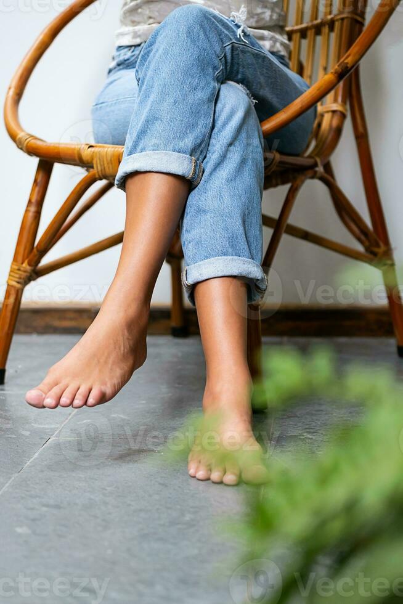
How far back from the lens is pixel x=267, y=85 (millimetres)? ~1738 millimetres
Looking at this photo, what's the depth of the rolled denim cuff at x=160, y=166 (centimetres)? ~148.3 centimetres
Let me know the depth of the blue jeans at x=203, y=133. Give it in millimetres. ~1518 millimetres
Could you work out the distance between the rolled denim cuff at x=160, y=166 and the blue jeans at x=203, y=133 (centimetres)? ~9.5 centimetres
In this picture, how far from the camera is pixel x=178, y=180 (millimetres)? ~1495 millimetres
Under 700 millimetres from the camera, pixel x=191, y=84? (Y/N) N
